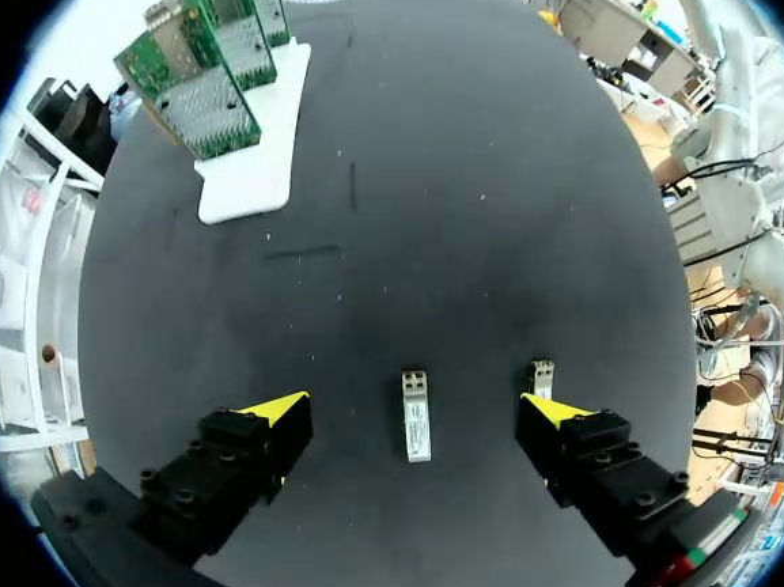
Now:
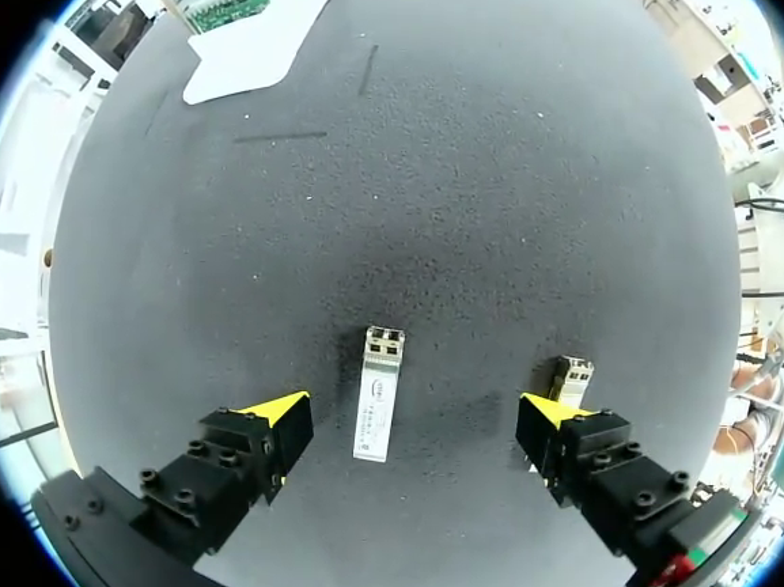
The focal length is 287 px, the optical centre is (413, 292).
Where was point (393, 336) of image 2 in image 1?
[418, 375]
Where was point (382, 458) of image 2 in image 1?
[428, 457]
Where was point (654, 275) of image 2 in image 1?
[590, 284]
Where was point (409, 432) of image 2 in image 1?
[444, 435]
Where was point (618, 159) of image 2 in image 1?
[546, 207]
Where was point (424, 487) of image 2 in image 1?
[463, 472]
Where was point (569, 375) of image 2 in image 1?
[537, 373]
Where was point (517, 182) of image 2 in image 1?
[474, 254]
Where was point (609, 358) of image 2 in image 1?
[568, 352]
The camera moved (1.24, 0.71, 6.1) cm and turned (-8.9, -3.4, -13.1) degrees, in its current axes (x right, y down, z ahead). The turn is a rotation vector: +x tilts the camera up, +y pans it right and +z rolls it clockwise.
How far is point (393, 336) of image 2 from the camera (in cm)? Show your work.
Same point in image 1: (418, 375)
Lens distortion: small
Without the rotation = (418, 375) rotated by (8.9, 3.4, 13.1) degrees = (421, 330)
Disparity in x = 421 − 393 = 28 px
Pixels from centre = 421 − 413 = 8 px
Depth = (focal length × move right − pixels from centre × move ahead) / disparity = (287 × 1.24 − 8 × 6.1) / 28 = (355.88 − 48.8) / 28 = 307.08 / 28 = 11.0 cm
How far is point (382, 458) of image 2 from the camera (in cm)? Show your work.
Same point in image 1: (428, 457)
Lens distortion: too large to triangulate
Depth by eye ≈ 10.3 cm
